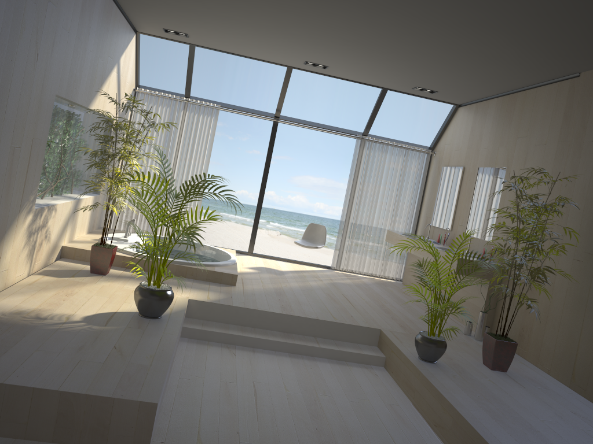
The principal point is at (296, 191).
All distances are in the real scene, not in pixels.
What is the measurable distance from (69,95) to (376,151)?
179 inches

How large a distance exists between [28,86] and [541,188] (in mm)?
4632

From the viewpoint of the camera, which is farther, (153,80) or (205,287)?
(153,80)

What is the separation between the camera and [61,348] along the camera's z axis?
3.03 metres

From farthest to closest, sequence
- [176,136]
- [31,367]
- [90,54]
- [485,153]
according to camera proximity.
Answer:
[176,136], [485,153], [90,54], [31,367]

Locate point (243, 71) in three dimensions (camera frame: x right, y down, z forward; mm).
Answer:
(-1824, -4135, 17650)

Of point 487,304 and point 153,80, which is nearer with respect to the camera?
point 487,304

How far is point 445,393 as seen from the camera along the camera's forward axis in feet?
11.5

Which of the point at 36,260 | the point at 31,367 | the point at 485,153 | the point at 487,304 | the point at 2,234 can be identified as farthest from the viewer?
the point at 485,153

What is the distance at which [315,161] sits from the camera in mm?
18020

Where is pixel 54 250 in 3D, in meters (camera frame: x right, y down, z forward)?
(-2.37, 0.58, 5.02)

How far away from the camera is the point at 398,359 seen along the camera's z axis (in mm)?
4347

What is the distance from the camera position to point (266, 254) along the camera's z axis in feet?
59.3

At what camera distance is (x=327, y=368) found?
432cm

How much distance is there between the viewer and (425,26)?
174 inches

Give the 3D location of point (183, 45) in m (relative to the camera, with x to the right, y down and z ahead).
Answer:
(-3.72, -4.81, 16.93)

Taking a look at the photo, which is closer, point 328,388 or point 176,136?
point 328,388

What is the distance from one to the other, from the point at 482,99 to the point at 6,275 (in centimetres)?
569

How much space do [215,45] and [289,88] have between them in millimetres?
11428

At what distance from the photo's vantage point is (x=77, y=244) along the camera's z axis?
543cm

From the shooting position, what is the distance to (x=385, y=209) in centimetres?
788

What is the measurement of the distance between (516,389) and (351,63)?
3.95 m

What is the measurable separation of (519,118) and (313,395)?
387cm
